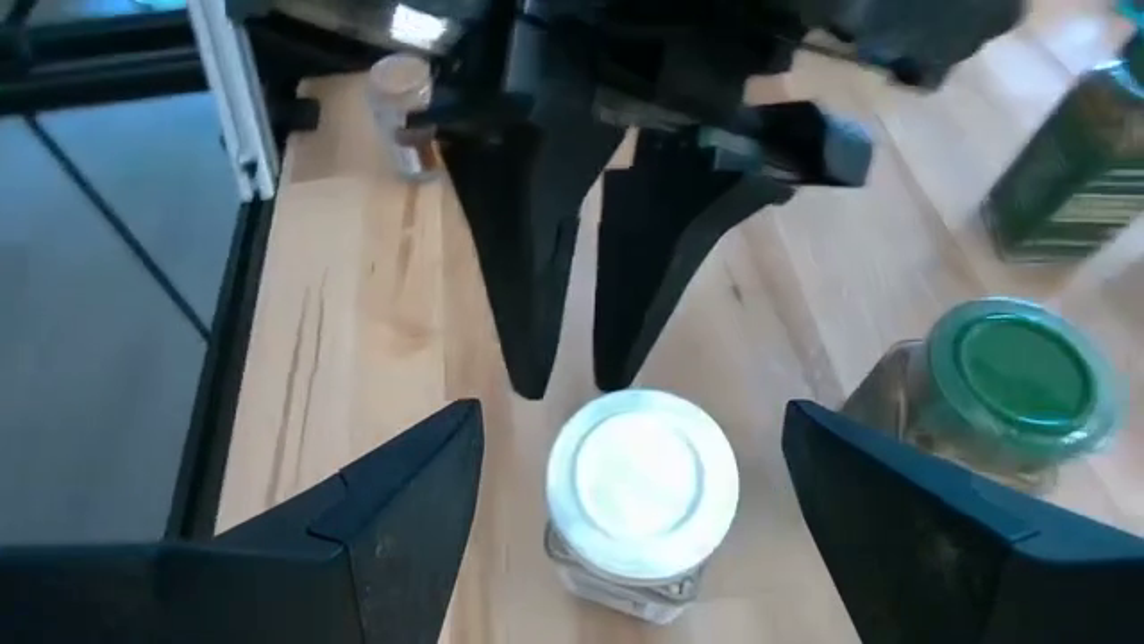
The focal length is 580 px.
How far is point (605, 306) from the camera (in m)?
0.183
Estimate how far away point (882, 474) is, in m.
0.076
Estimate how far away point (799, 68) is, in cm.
37.7
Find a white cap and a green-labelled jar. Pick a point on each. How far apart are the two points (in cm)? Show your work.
White cap: pixel (640, 458), depth: about 13.6 cm
Green-labelled jar: pixel (994, 392), depth: about 14.0 cm
Difference in the image plane: about 8.8 cm
Depth difference = 14.0 - 13.6 = 0.4 cm
Total distance = sqrt(difference in the image plane^2 + depth difference^2) = sqrt(8.8^2 + 0.4^2) = 8.8 cm
